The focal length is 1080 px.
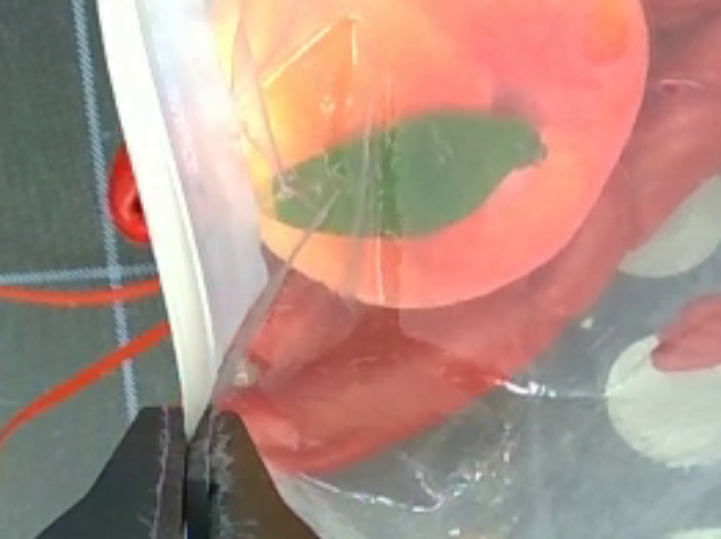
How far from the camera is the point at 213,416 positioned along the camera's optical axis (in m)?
0.135

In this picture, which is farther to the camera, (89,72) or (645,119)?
(89,72)

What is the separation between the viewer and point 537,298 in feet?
0.795

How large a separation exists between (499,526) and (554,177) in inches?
3.37

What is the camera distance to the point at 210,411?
0.137m

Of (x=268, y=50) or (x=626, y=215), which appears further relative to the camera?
(x=626, y=215)

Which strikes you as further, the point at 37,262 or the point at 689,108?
the point at 37,262

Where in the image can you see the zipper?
(116,6)

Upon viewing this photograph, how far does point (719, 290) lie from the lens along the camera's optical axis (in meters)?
0.244

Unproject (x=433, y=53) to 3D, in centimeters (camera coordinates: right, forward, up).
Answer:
(1.4, 22.1, 4.3)

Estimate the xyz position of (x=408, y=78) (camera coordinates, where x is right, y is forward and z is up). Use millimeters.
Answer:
(9, 220, 38)

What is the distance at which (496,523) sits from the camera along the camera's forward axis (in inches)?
10.21

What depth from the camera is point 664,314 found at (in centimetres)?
24.6

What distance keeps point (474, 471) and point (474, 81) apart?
9.2 cm

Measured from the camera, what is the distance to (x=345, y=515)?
0.844 ft

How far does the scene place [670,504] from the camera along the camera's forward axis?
0.834 ft

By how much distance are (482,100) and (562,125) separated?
0.69 inches

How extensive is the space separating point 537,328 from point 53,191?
0.129 metres
